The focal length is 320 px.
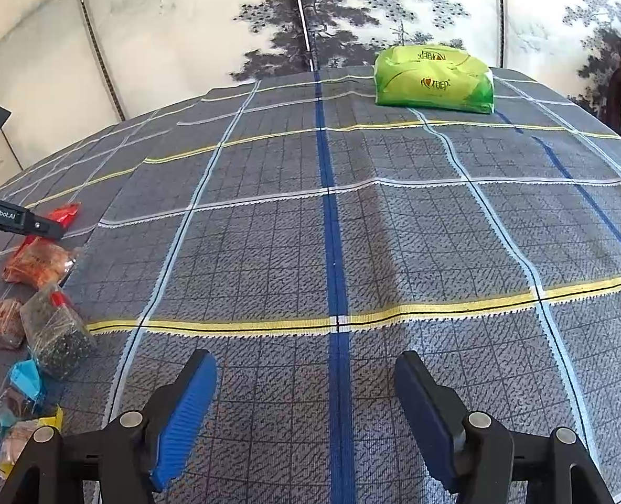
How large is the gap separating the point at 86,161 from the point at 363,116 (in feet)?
1.416

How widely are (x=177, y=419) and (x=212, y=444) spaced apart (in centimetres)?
5.1

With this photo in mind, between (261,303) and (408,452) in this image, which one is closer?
(408,452)

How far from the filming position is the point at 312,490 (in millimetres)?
92

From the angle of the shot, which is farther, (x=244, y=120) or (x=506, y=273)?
(x=244, y=120)

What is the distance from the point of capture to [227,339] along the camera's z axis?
0.146 metres

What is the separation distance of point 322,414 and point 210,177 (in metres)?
0.220

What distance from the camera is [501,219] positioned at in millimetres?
177

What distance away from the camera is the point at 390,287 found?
0.151 m

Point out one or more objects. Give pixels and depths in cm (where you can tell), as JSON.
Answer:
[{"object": "small biscuit pack", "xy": [3, 321]}, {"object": "green pack", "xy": [434, 77], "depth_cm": 29.2}, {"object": "dark seed bag", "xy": [57, 328], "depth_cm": 13.2}]

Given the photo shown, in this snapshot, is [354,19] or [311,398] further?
[354,19]

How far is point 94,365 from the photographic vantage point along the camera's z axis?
14.2 centimetres

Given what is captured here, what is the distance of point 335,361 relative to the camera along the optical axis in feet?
0.426

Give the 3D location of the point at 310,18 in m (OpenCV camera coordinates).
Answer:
(0.004, -0.494, 0.551)

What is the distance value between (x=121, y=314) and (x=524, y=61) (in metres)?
0.976

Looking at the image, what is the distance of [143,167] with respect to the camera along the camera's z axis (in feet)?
1.037

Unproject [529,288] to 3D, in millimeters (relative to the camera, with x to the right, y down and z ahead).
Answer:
(113, 17, 138)

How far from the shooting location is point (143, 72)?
0.615 meters
